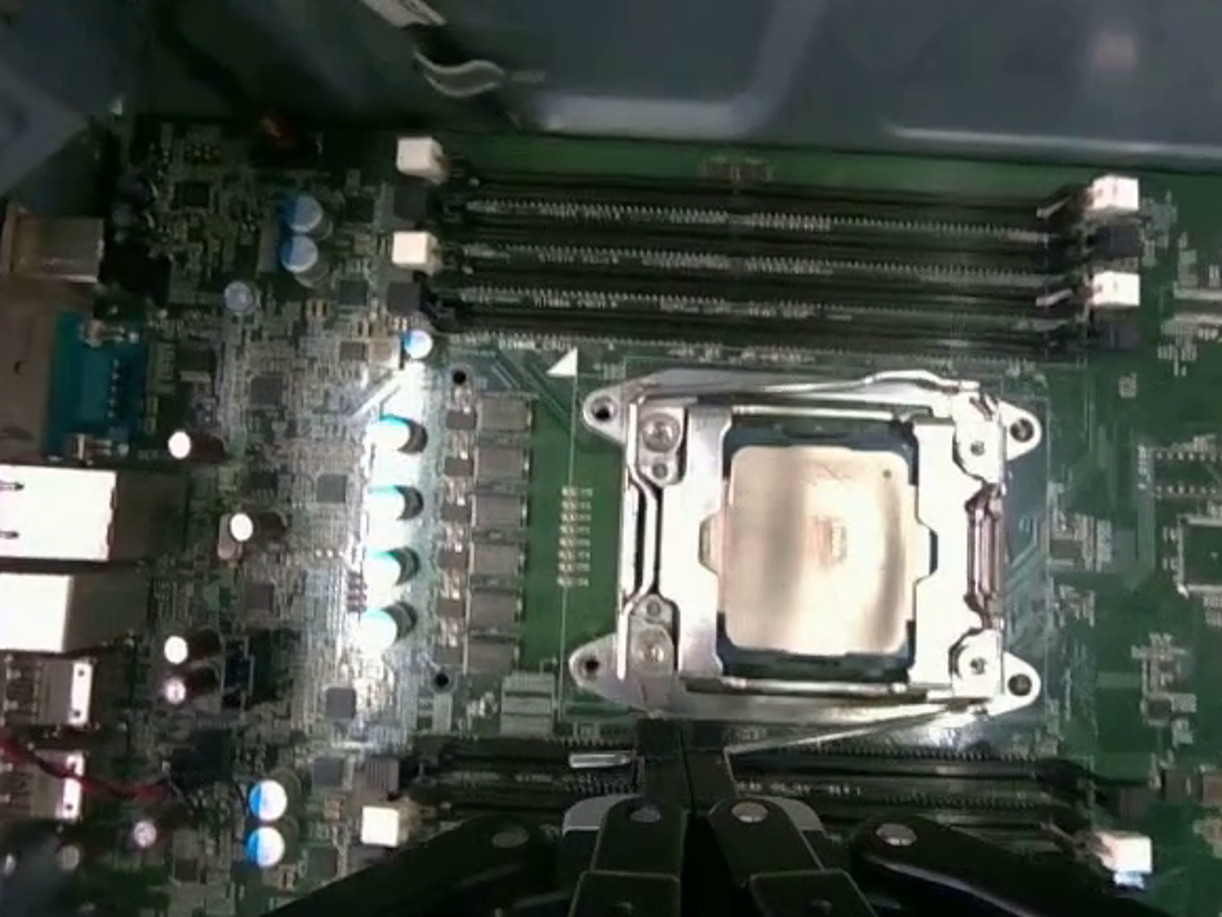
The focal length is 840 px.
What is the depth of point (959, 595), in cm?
17.8
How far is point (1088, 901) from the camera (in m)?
0.092
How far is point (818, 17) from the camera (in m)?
0.147
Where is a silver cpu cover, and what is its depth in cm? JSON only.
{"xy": [814, 521], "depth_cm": 17.7}
